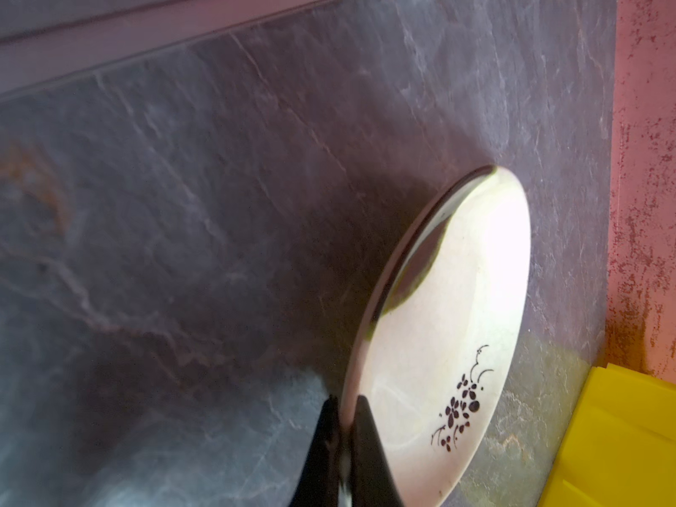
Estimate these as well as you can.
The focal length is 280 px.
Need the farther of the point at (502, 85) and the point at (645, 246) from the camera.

the point at (645, 246)

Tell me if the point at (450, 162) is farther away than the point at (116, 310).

yes

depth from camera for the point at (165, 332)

3.1 inches

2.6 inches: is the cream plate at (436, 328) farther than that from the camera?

yes

